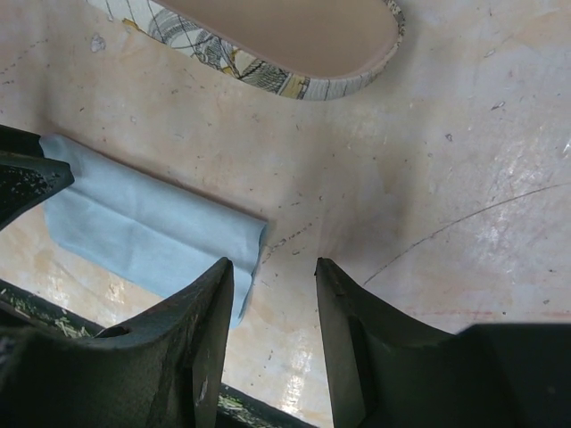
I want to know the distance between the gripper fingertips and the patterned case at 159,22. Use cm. about 9.6 centimetres
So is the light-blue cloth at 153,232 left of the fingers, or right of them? left
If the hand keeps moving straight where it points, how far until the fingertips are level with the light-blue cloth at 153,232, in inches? about 1.2 inches
